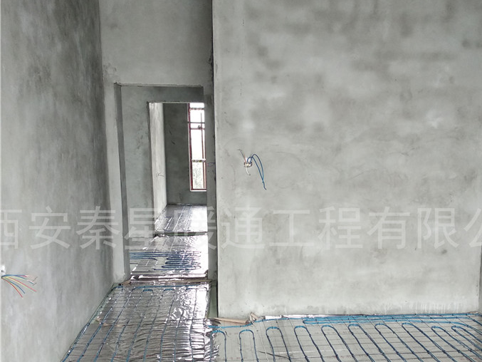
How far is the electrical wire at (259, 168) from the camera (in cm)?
429.7
